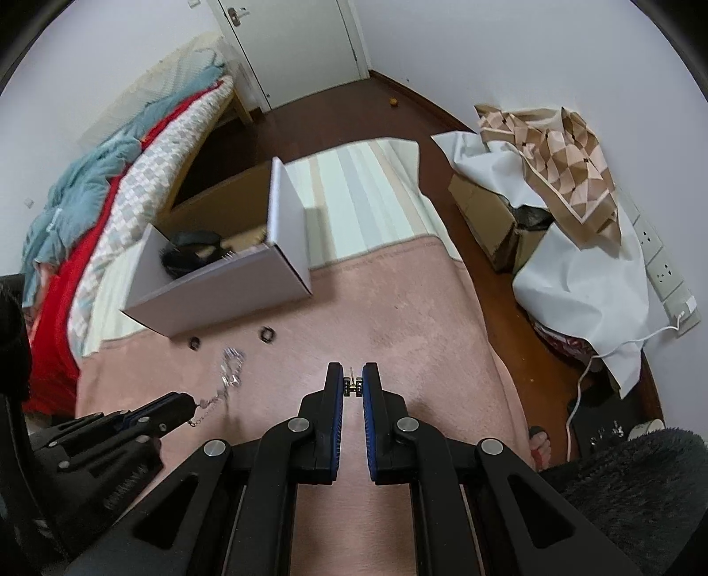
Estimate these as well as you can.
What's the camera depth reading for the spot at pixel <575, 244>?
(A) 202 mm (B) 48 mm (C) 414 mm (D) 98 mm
C
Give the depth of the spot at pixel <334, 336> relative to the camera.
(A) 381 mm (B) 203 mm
B
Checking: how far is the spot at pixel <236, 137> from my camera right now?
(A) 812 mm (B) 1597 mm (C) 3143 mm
B
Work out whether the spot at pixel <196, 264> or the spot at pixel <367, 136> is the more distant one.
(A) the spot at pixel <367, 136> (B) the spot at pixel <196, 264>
A
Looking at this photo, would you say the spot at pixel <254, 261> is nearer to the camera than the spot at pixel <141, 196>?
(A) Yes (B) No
A
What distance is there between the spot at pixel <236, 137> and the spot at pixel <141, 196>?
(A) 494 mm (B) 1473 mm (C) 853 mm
B
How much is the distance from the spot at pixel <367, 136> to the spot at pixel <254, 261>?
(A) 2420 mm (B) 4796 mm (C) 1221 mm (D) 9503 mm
C
